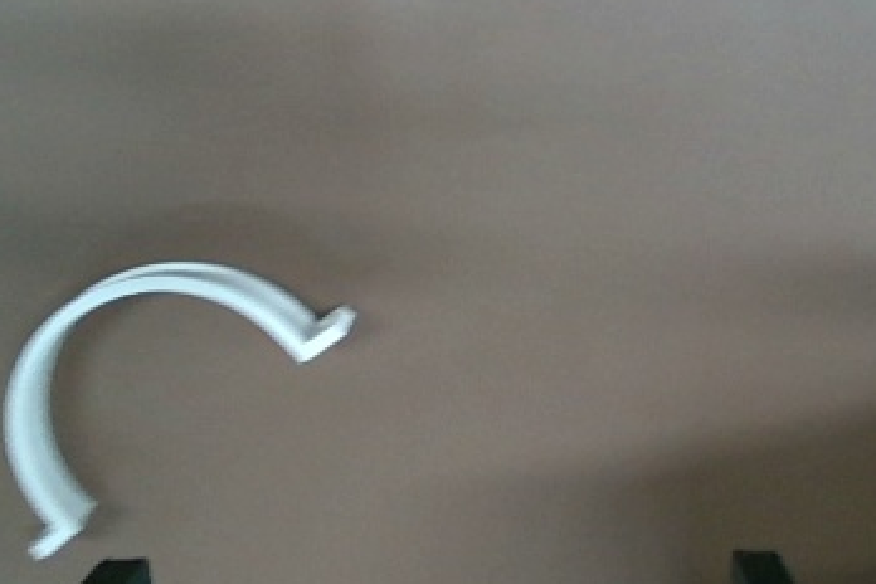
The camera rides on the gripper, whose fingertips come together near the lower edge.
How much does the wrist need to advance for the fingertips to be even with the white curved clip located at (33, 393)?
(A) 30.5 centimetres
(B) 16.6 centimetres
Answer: A
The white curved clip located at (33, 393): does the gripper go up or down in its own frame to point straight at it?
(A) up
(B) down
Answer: B
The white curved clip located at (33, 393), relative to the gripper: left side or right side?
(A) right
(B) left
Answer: B
